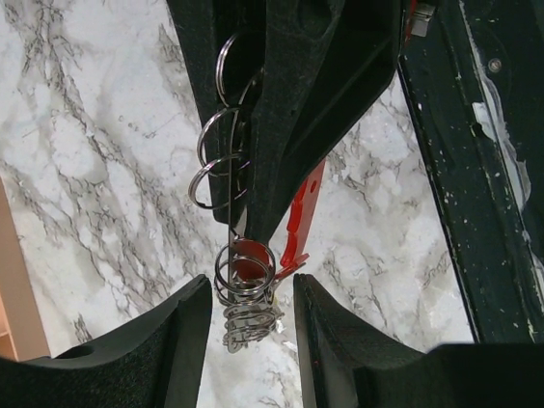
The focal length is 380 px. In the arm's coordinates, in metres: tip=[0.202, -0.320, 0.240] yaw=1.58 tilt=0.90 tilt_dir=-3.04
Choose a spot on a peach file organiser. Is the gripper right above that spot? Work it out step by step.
Peach file organiser: pixel (0, 323)
Going straight down, the gripper lands at: (252, 283)
Gap right in the image: about -0.289 m
Gap up in the image: about -0.061 m
Image right, in the arm's axes = (cos(yaw), sin(yaw)) = (cos(1.58), sin(1.58)) = (-0.009, 1.000)
Image up, in the arm's axes = (-sin(yaw), cos(yaw)) = (-1.000, -0.009)
Move = gap right * image right + gap up * image up = -0.289 * (-0.009, 1.000) + (-0.061) * (-1.000, -0.009) = (0.064, -0.288) m
Target = tip + move = (0.202, -0.320) + (0.064, -0.288) = (0.266, -0.608) m
Distance to move = sqrt(0.064^2 + (-0.288)^2) = 0.295 m
Lined up (within 0.02 m)? 0.295 >= 0.02, so no
